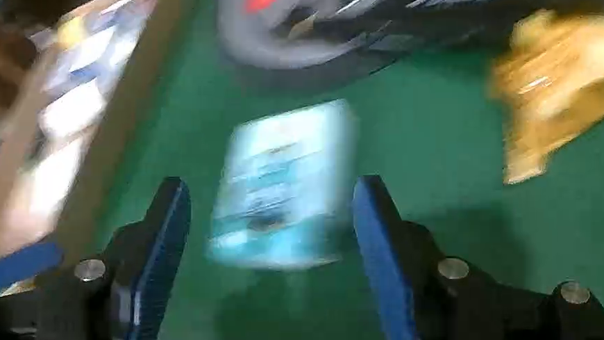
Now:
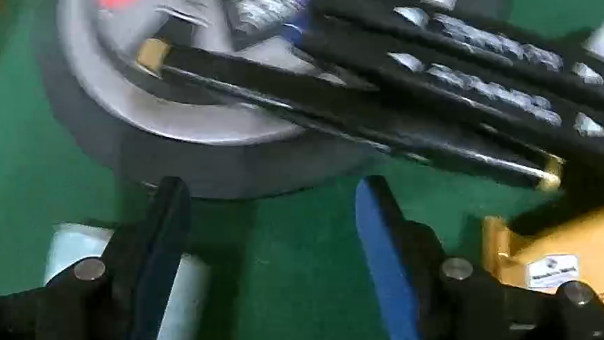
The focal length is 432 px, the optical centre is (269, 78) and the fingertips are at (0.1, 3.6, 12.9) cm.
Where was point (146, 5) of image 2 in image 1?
[281, 4]
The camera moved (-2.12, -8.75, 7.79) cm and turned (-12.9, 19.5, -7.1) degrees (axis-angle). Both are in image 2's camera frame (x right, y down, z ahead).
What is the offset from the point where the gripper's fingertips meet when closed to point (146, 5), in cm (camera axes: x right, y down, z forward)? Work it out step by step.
Match in image 1: (281, 4)
Lens distortion: small
Corrected for the turn = (281, 4) rotated by (12.9, -19.5, 7.1) degrees = (142, -117)
Parallax in y = -117 − 5 = -122 px
Pixels from centre = -117 − 78 = -195 px
Depth = (focal length × move down − pixels from centre × move ahead) / parallax = (432 × (-8.75) − (-195) × 7.79) / (-122) = (-3780 − (-1519.05)) / (-122) = -2260.95 / (-122) = 18.5 cm
Right of the camera ≈ -5.5 cm
Down from the camera ≈ -3.2 cm
From the fingertips = (right, down, depth) − fingertips = (-5.5, -3.2, 18.5) − (0.1, 3.6, 12.9) = (-5.6, -6.8, 5.6) cm
Between the fingers? no
